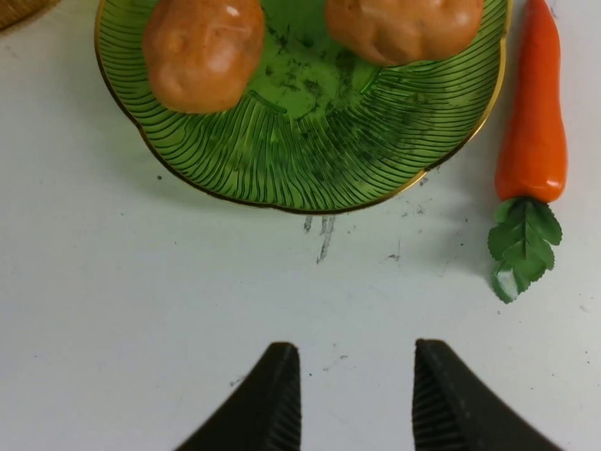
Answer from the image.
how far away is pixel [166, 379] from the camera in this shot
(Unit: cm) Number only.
36.1
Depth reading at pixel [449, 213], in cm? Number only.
36.4
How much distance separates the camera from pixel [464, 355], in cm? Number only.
35.1
